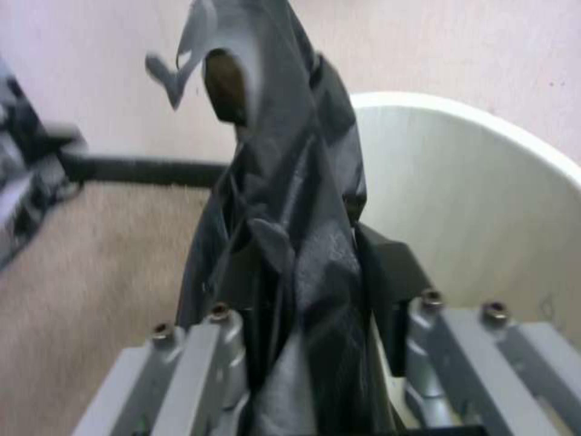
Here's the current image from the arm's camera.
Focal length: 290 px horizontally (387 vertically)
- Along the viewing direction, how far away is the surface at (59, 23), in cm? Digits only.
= 49.4
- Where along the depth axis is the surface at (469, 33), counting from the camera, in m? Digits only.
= 0.414
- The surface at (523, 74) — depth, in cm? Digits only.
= 43.7
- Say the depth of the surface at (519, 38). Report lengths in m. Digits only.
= 0.409
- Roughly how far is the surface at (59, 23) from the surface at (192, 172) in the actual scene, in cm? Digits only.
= 29.3
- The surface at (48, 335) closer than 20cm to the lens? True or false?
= False.
